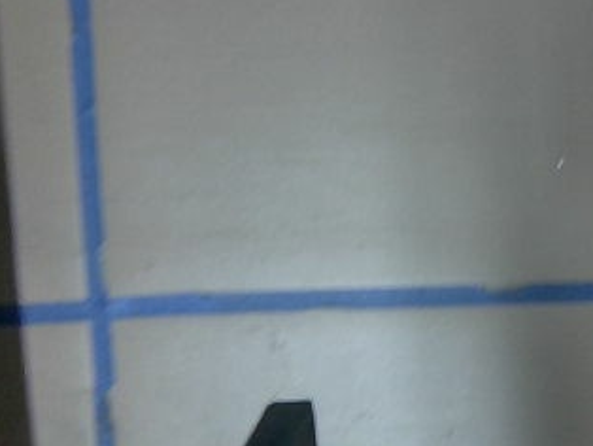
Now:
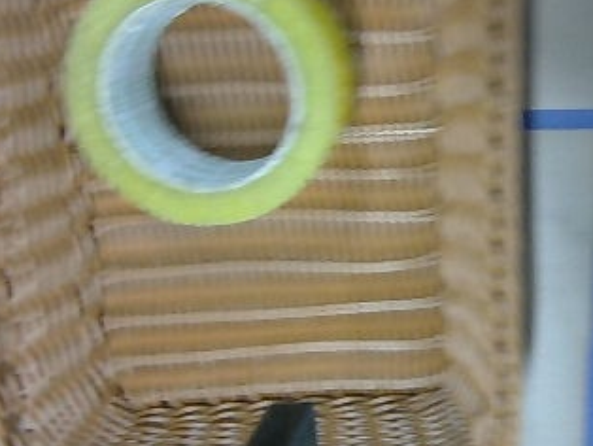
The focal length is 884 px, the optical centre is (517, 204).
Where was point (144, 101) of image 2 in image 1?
out of view
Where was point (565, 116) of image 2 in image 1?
[48, 309]
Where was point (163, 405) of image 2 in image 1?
out of view
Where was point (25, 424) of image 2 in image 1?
out of view
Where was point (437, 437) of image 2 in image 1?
out of view
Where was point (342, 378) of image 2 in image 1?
out of view
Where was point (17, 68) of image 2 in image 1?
out of view
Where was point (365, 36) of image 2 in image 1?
out of view
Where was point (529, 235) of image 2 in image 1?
[23, 437]
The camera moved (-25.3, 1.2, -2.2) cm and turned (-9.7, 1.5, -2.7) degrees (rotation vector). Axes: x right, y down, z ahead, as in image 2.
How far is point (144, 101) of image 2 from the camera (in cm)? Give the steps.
Same point in image 1: out of view, so can't triangulate
Depth: about 40.7 cm
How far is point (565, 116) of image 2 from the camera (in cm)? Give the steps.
Same point in image 1: (48, 309)
Lens distortion: small
With the camera's turn undone = (48, 309) rotated by (9.7, -1.5, 2.7) degrees = (19, 136)
Parallax in x = 19 - 565 = -546 px
Pixels from centre = 19 - 517 = -498 px
Depth = (focal length * move right - pixels from centre * move ahead) / parallax = (884 * (-25.3) - (-498) * (-2.2)) / (-546) = (-22365.2 - 1095.6) / (-546) = -23460.8 / (-546) = 43.0 cm
